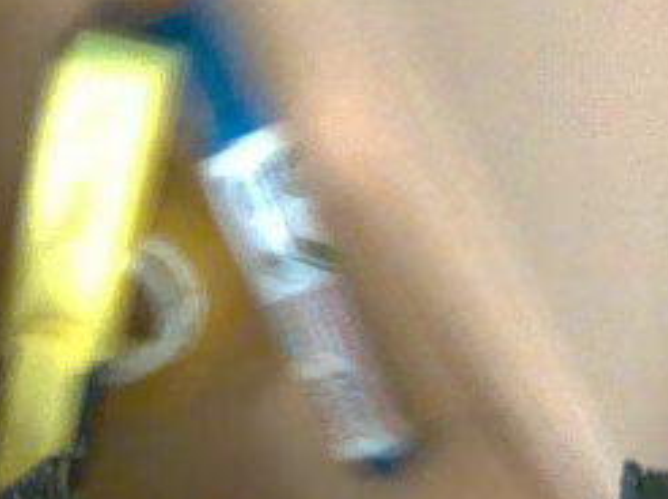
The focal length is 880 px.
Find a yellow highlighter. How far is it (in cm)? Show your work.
Location: (107, 107)
Opposite edges: (16, 254), (125, 277)
Size in the image = √((125 - 16)² + (277 - 254)²) = 111 px
Physical size ≈ 2.6 cm
Distance = focal length · physical size / size in the image = 880 · 2.6 / 111 = 20.6 cm
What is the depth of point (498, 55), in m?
0.245
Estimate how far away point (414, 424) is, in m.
0.255
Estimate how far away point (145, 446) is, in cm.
24.7
